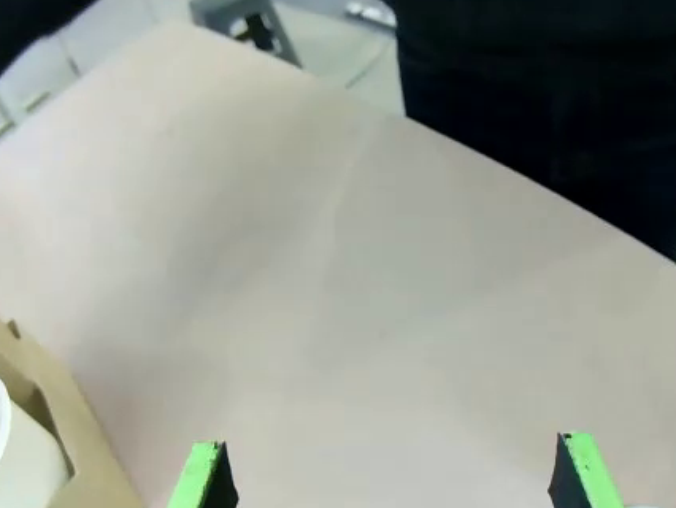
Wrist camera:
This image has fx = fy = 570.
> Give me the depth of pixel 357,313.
470 millimetres
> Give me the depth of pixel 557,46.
435 millimetres
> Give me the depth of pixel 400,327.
452 millimetres
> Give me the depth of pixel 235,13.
2193 millimetres
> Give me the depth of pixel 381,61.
2333 millimetres
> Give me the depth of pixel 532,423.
377 millimetres
